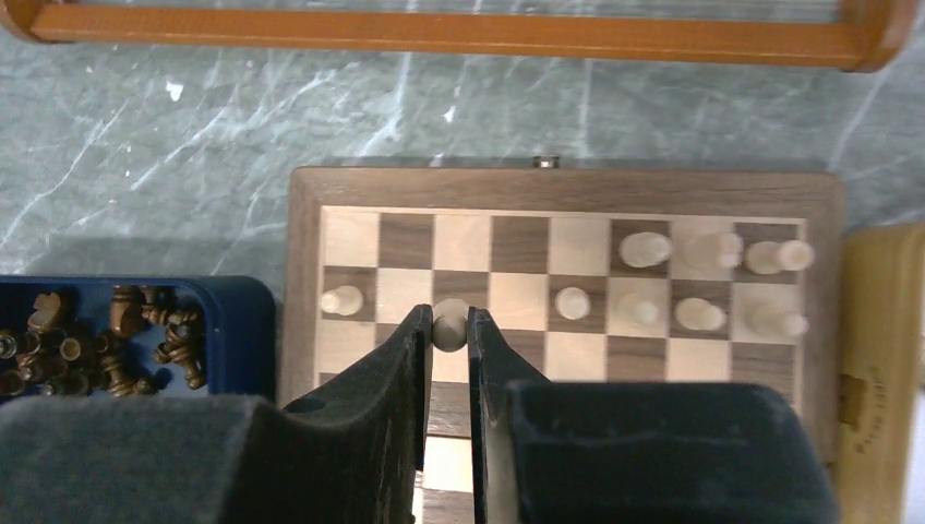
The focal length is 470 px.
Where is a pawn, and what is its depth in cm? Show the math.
Position in the image: (341, 300)
Endpoints: (320, 301), (362, 301)
Span in the image = 362 - 320 = 42 px
Actual span ≈ 2.3 cm
Depth = focal length * actual span / span in the image = 470 * 2.3 / 42 = 25.7 cm
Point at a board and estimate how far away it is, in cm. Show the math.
Position in the image: (502, 246)
Endpoints: (287, 289), (834, 317)
Span in the image = sqrt((834 - 287)^2 + (317 - 289)^2) = 548 px
Actual span ≈ 28.5 cm
Depth = focal length * actual span / span in the image = 470 * 28.5 / 548 = 24.4 cm
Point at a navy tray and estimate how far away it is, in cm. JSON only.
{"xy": [232, 297], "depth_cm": 25.1}
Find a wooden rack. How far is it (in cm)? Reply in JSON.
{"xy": [852, 44], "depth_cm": 23.2}
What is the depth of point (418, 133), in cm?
28.4
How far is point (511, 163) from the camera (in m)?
0.277
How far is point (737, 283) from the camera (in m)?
0.237
